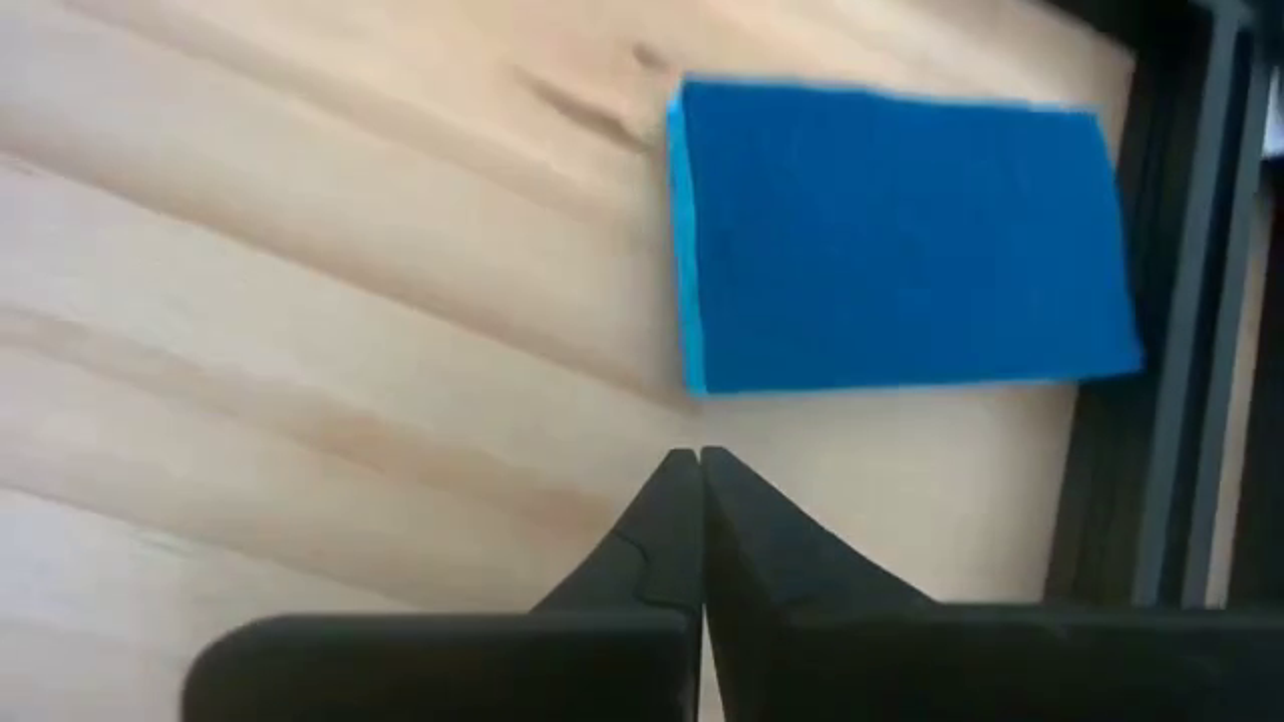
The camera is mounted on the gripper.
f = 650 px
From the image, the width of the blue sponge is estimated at 6.4 cm.
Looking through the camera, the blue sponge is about 14.0 cm away.
